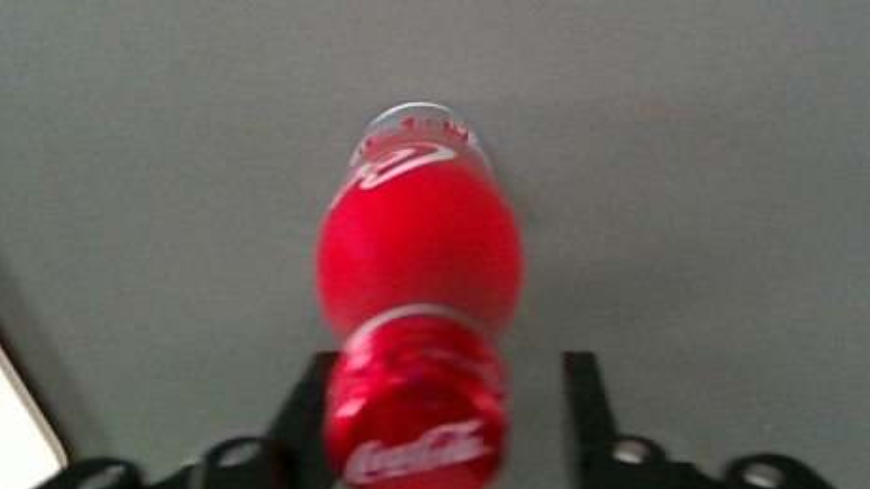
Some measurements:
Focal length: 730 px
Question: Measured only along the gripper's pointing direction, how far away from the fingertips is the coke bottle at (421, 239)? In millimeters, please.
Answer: 10 mm

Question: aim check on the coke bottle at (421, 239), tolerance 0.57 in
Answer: no

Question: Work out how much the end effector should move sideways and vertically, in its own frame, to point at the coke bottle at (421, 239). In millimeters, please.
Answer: left: 6 mm, then up: 30 mm

